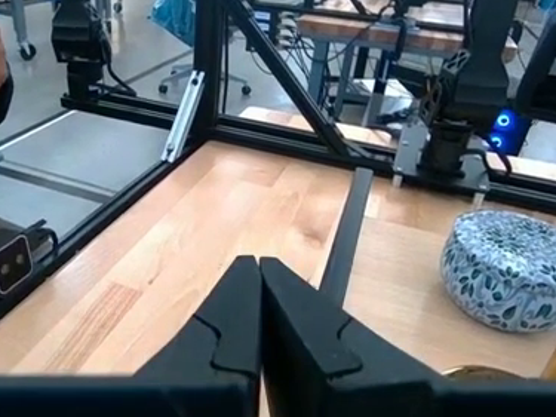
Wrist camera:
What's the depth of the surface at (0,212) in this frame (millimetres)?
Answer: 1843
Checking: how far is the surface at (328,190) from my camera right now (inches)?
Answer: 26.0
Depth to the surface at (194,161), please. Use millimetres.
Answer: 698
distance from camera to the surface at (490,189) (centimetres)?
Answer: 68.0
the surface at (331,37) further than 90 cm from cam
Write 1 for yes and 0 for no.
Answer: 1
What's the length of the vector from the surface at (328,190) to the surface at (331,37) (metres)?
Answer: 1.376
